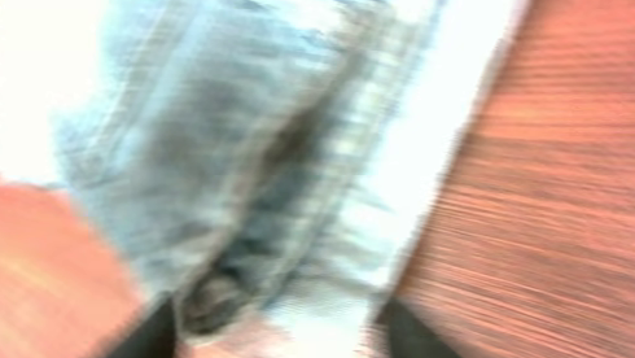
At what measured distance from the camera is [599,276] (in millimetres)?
140

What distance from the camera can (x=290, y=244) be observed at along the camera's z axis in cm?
19.5

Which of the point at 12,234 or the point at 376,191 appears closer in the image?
the point at 376,191

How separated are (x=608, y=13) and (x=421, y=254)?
101 millimetres

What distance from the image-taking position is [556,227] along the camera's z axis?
0.144 meters

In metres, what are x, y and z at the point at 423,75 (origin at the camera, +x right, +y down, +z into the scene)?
(0.039, -0.039, 0.159)

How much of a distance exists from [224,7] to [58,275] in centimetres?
24.3

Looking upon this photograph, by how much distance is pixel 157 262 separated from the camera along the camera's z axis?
0.248 metres

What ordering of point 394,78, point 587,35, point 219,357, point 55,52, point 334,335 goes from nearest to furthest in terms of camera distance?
point 587,35, point 394,78, point 334,335, point 219,357, point 55,52

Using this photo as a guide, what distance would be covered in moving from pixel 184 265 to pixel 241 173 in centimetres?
6.9

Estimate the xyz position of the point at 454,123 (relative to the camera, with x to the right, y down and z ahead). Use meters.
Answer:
(0.050, -0.020, 0.156)

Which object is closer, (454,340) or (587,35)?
(587,35)

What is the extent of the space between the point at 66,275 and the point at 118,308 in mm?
64

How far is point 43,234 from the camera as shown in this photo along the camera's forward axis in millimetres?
317

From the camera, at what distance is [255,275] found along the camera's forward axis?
207 mm

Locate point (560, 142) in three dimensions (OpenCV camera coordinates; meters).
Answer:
(0.079, -0.012, 0.141)

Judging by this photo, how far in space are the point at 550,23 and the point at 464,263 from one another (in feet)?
0.286

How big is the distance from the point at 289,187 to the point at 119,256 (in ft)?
0.475

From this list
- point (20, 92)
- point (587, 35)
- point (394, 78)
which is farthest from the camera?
point (20, 92)

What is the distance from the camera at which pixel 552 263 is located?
0.146 metres

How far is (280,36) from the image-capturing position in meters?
0.189

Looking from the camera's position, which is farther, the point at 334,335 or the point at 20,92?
the point at 20,92

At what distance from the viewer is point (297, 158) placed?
190mm
